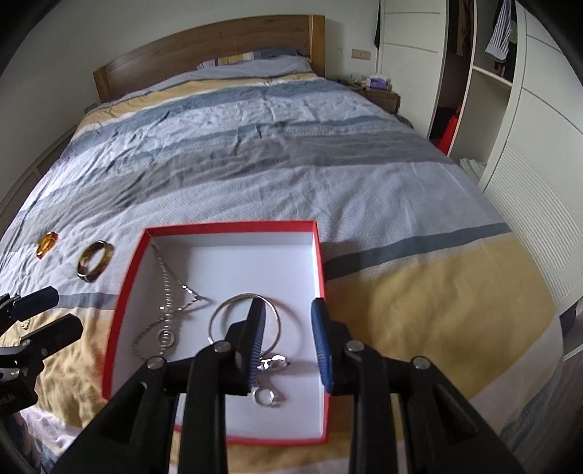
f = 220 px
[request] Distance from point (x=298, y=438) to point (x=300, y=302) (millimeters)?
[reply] 131mm
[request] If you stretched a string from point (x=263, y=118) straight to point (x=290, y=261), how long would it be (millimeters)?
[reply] 480mm
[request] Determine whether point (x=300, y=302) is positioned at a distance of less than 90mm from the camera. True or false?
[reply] False
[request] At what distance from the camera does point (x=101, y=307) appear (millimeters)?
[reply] 205mm
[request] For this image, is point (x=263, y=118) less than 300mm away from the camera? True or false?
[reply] False
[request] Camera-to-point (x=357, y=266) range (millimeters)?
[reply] 228mm
